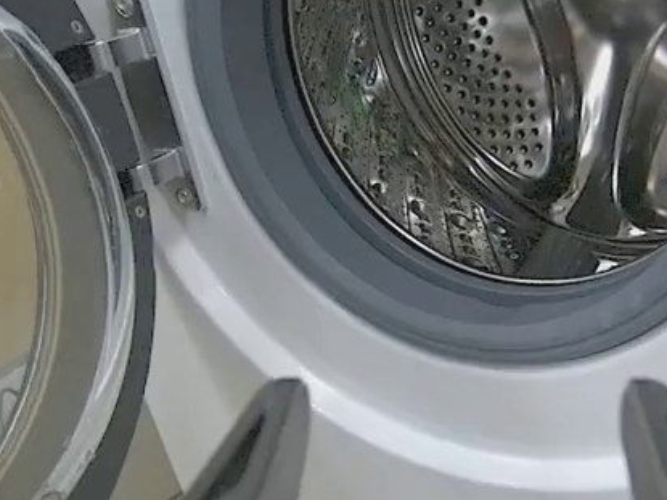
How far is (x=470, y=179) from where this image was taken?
78.7 cm

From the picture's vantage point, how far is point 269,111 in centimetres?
53.0

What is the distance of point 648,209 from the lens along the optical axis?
0.751m

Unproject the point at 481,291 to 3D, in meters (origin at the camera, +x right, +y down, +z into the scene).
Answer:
(0.093, 0.025, 0.493)

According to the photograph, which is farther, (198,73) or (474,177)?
(474,177)

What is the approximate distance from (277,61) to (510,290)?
8.40 inches

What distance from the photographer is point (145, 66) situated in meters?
0.518

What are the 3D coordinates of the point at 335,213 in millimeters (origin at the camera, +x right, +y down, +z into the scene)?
(3, -25, 553)

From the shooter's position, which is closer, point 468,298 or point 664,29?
point 468,298

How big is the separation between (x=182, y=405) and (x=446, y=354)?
251mm

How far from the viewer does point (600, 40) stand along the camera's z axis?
0.731 meters

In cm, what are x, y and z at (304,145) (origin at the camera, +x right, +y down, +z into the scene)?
(-1.8, -7.0, 56.0)

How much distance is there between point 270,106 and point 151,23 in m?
0.083

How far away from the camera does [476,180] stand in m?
0.789

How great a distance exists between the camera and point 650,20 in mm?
700

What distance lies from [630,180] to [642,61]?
11.2cm

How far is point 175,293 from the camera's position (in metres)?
0.582

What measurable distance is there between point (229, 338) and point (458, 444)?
0.180 m

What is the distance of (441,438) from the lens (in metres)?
0.516

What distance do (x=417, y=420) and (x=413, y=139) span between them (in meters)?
0.336

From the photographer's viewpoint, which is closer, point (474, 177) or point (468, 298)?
point (468, 298)
